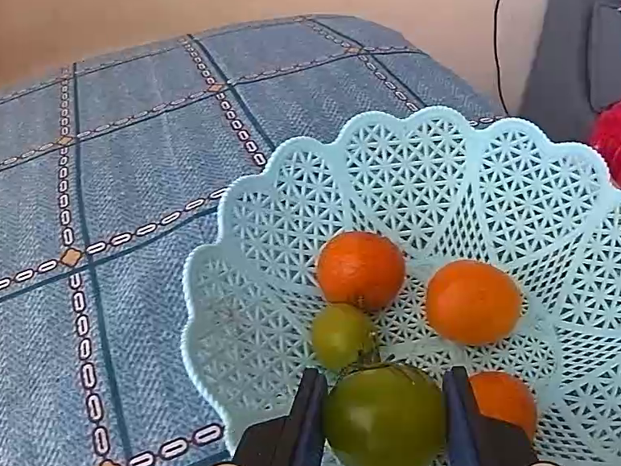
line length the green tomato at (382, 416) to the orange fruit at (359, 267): 4.1 inches
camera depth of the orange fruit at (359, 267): 8.2 inches
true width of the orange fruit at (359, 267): 1.5 inches
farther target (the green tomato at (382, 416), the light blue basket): The light blue basket
